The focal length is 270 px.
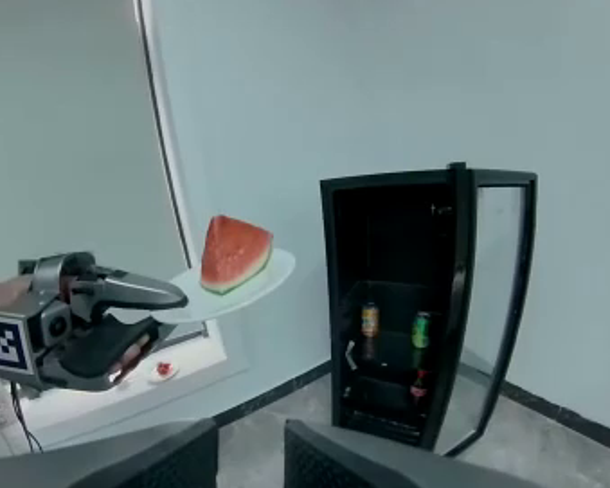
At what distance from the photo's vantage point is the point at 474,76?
974 mm

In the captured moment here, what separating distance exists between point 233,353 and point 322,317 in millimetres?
497

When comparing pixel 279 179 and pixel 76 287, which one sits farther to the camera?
pixel 279 179

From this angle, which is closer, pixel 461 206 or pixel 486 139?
pixel 461 206

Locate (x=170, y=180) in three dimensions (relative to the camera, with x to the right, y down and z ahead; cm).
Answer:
(-52.9, -26.8, 100.9)

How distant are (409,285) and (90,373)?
0.949m

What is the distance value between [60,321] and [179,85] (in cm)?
96.2

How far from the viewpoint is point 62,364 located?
0.159 meters

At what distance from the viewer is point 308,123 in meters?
1.190

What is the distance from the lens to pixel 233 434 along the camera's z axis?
0.992 meters

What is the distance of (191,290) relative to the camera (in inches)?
10.24

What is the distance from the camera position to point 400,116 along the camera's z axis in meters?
1.285

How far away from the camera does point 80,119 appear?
79.3 centimetres

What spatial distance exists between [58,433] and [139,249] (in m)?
0.816

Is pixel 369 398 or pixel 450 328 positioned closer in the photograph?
pixel 450 328

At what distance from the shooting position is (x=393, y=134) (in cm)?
134.4

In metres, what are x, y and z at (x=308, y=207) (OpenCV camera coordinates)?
(0.017, -0.160, 1.224)

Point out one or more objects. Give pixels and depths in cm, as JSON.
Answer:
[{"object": "fridge", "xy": [423, 303], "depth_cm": 91.2}, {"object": "plate", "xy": [261, 276], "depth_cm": 26.6}]
